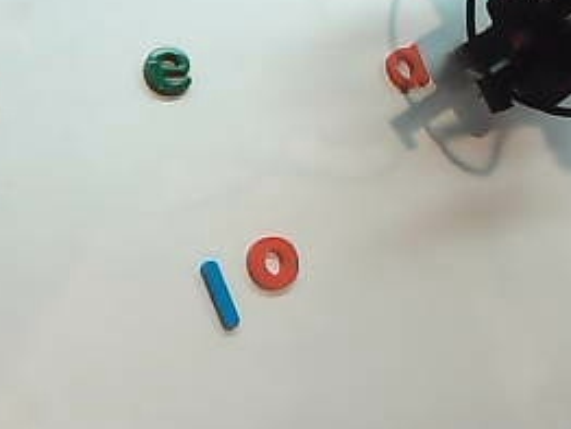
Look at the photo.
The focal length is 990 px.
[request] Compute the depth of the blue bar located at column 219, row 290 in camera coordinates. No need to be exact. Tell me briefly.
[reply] Roughly 45 cm.
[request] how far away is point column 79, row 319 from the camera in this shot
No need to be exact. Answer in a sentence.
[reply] That's 43 cm.
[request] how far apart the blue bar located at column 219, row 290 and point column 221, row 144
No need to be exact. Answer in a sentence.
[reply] The distance is about 7 cm.
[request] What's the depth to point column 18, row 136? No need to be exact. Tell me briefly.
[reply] About 44 cm from the camera.
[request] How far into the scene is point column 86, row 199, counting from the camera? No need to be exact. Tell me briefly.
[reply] Roughly 44 cm from the viewpoint.
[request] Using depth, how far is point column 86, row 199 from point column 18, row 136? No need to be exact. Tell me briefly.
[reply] ~4 cm
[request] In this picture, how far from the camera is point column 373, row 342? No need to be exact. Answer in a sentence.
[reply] It's 47 cm away.
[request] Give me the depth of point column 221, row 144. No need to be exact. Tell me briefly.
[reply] Roughly 47 cm.
